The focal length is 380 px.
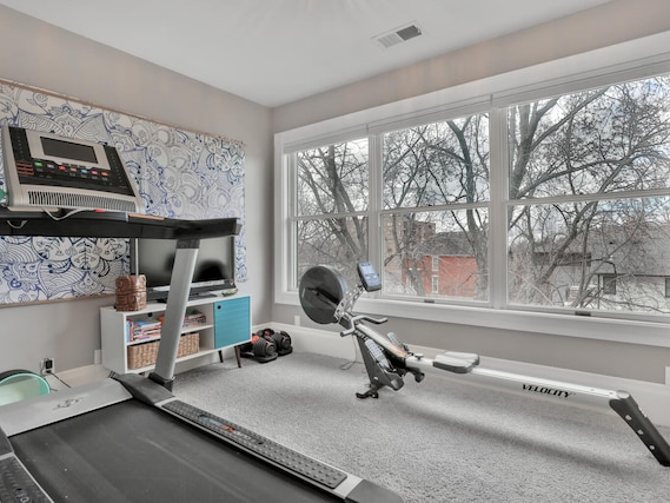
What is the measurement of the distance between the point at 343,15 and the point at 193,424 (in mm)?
2799

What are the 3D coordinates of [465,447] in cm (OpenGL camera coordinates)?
(75, -112, -218)

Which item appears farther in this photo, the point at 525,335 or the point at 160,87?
the point at 160,87

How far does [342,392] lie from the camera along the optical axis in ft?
9.87

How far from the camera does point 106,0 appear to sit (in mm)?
2607

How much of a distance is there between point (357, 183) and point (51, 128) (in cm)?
261

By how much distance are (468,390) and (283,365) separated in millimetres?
1709

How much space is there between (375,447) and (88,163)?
200 centimetres

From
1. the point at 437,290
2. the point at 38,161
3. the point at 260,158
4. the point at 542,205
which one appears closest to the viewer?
the point at 38,161

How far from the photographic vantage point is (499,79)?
3.04 metres

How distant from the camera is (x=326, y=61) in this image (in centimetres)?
349

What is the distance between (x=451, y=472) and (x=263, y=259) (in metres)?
3.11

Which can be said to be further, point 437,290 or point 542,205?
point 437,290

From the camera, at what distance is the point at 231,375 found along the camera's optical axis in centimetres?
349

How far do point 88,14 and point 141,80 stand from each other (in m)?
0.67

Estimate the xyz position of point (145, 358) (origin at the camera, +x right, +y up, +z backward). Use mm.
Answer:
(-1471, -834, -3007)

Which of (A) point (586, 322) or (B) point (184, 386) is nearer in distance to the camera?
(A) point (586, 322)

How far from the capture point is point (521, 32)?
2.97 meters

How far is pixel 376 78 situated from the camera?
12.4ft

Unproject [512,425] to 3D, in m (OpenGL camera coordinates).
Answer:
(1.14, -1.12, -2.43)

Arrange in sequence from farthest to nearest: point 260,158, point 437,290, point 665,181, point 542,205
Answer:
point 260,158
point 437,290
point 542,205
point 665,181

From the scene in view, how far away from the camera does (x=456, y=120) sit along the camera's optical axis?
11.1 ft

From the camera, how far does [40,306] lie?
2842 millimetres
